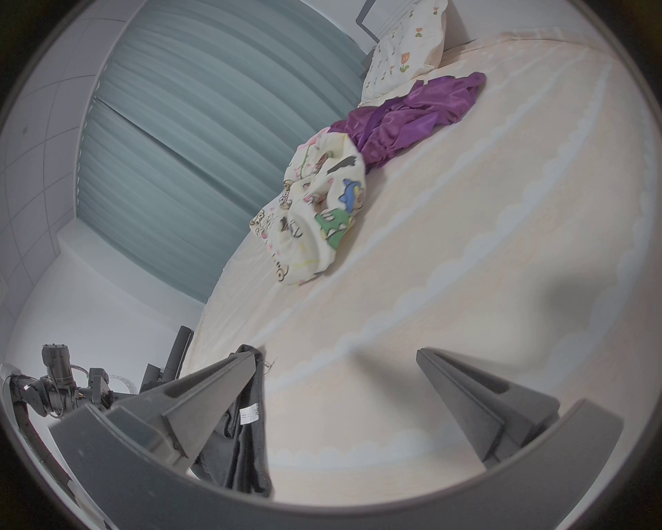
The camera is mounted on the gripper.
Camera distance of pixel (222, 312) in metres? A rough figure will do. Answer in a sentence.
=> That's 0.56 m.
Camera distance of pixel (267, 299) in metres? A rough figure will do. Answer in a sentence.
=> That's 0.29 m.
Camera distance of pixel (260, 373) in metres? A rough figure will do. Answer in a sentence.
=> That's 0.19 m.
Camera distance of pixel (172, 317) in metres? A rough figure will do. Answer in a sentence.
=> That's 1.82 m.
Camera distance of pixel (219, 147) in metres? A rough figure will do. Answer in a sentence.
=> That's 1.12 m.
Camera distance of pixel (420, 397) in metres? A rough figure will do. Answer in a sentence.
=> That's 0.07 m.
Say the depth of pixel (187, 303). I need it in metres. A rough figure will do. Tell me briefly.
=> Depth: 2.06 m.
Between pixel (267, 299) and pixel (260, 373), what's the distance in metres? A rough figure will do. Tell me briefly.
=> Roughly 0.13 m in a straight line.
